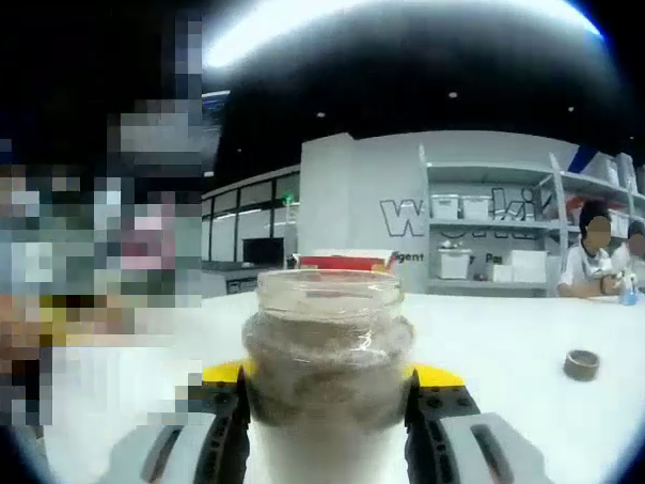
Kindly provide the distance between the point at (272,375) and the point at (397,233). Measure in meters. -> 2.685 m.
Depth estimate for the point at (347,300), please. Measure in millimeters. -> 71 mm.
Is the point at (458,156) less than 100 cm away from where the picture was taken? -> No.
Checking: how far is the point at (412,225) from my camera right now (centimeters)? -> 250.4 cm.
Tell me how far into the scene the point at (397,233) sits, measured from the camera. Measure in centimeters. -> 258.6 cm.
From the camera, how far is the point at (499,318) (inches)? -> 18.7 in.
